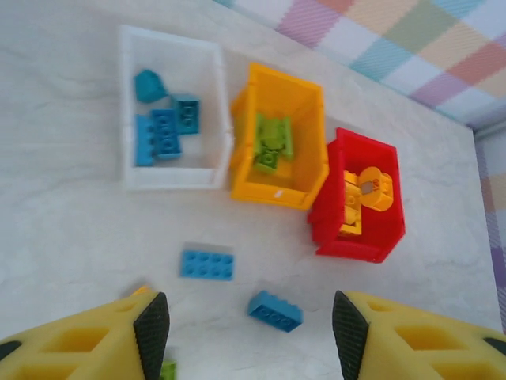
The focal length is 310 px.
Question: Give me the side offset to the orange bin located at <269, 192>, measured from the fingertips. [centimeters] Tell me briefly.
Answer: 2.8 cm to the right, roughly.

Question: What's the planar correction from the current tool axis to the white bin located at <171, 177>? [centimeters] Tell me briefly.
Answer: You'd move 9.0 cm to the left and 7.3 cm down.

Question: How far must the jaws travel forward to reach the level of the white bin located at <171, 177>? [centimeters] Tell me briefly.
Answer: Roughly 26.5 cm ahead of the tips.

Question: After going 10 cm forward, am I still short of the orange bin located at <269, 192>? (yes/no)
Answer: yes

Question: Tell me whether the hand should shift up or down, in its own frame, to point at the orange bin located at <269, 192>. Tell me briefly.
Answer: It's down.

